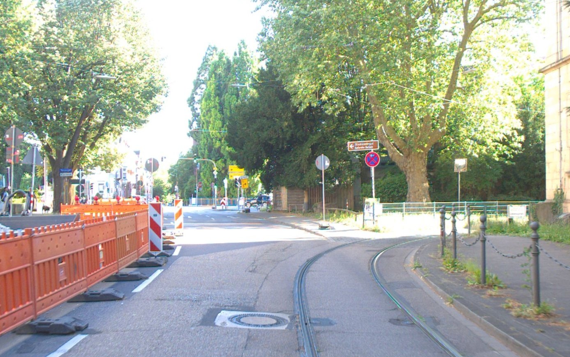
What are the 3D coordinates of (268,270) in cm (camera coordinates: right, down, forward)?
(-35, 183, 1380)

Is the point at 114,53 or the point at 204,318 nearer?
the point at 204,318

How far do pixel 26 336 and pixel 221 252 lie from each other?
34.1 feet

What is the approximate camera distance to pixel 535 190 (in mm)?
41654

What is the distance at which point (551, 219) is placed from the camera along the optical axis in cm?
2531

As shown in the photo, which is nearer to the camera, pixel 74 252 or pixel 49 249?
pixel 49 249

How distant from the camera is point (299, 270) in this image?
13.8m

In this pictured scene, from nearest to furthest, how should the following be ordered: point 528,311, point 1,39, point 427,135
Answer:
point 528,311 < point 1,39 < point 427,135

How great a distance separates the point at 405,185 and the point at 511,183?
6.84 meters

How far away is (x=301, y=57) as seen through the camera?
33.3 metres

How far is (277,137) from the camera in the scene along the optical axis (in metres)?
44.2

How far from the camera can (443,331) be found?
780 cm

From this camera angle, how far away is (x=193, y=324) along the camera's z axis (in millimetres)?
7912

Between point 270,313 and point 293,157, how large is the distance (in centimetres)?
3643

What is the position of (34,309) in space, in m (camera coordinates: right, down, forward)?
(-2.81, 1.40, 7.38)

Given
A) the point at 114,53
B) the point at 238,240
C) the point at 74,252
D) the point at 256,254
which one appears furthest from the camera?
the point at 114,53

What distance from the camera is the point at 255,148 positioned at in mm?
47555

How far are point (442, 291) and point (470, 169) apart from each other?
3290 cm

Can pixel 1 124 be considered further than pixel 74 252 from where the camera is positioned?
Yes

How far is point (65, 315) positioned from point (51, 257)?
940mm

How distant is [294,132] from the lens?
44163 mm

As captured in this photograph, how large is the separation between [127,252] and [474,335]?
7.38m

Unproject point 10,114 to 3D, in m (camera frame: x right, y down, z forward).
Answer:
(-15.19, -3.36, 36.70)
